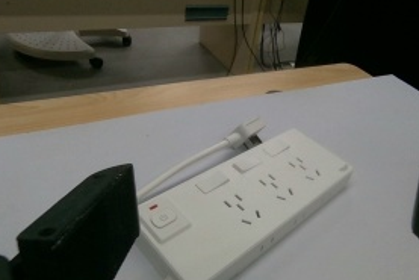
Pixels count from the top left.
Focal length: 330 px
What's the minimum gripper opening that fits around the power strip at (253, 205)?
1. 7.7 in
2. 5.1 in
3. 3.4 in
3. 3.4 in
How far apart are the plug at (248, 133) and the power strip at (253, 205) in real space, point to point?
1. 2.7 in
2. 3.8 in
2. 3.8 in
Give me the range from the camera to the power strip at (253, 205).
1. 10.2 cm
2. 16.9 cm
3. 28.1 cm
3. 28.1 cm
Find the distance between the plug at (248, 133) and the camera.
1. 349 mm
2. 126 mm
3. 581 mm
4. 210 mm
1. 349 mm
